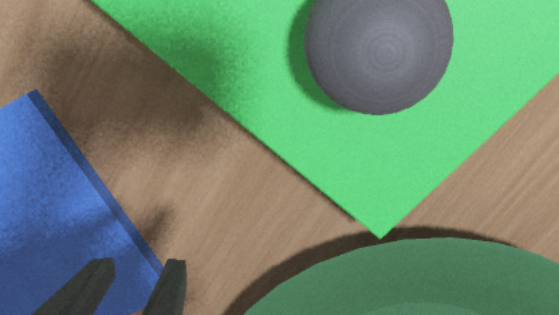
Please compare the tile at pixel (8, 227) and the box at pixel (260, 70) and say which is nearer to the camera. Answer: Going with the box.
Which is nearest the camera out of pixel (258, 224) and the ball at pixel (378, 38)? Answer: I'd say the ball at pixel (378, 38).
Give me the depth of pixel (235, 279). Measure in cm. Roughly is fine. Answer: Pixel (235, 279) sits about 23cm away.
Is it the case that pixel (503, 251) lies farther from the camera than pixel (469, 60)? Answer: yep
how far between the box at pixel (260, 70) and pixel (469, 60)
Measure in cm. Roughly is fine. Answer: They're about 7cm apart.
